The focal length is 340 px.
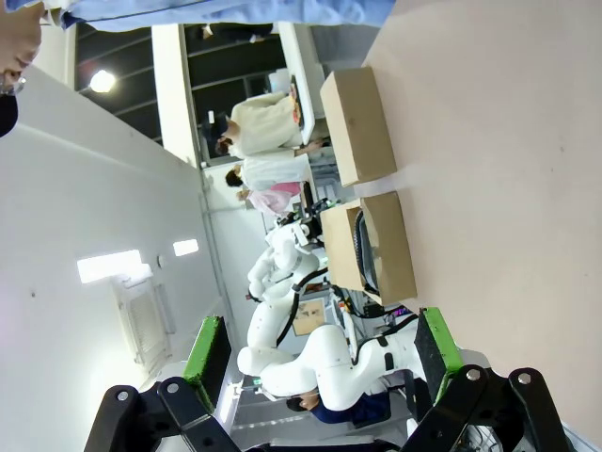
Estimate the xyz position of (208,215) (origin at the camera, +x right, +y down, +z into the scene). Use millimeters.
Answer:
(-1661, -329, 5985)

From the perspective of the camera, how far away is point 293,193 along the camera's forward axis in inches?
170.82

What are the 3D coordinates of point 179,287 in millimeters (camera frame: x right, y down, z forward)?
(-1486, 657, 3971)

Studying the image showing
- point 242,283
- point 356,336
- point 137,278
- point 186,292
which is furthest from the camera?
point 242,283

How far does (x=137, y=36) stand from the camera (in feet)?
16.82

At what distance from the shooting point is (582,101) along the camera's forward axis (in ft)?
0.65

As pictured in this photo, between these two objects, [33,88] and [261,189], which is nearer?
[33,88]

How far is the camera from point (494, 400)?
86mm

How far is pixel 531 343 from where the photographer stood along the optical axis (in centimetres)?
33.2

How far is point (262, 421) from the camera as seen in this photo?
13.560 feet

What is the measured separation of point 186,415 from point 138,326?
10.052ft

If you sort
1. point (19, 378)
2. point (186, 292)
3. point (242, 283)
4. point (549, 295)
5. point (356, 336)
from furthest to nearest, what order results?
point (242, 283) → point (186, 292) → point (356, 336) → point (19, 378) → point (549, 295)

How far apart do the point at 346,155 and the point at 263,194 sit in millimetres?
3753

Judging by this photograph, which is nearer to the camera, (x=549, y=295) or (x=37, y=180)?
(x=549, y=295)

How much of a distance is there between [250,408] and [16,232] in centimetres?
389.6

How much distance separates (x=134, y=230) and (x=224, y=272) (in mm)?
3021

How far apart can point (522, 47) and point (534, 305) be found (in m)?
0.28

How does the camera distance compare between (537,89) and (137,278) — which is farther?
(137,278)

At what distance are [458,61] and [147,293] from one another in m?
3.26

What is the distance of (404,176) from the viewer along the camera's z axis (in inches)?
26.12

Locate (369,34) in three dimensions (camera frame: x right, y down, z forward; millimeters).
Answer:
(618, -1814, 2731)

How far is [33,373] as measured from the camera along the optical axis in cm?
130.7

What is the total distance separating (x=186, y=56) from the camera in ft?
19.68
